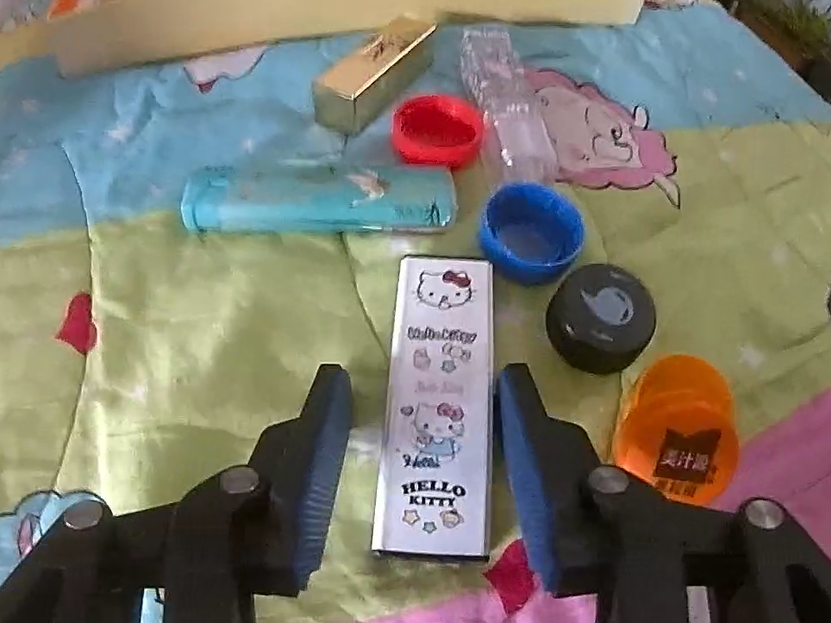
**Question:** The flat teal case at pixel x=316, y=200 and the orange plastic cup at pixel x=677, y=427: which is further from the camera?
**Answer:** That's the flat teal case.

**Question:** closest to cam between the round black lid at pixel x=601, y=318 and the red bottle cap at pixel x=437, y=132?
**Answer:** I'd say the round black lid.

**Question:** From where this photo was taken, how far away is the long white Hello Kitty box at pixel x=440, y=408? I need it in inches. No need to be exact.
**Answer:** It's 5 inches away.

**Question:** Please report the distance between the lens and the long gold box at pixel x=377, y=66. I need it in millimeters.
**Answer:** Roughly 183 millimeters from the viewpoint.

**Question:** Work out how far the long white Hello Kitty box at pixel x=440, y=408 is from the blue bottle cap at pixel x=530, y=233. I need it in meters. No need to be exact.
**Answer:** I'd say 0.07 meters.

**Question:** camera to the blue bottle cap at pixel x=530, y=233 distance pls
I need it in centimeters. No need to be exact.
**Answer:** Looks like 16 centimeters.

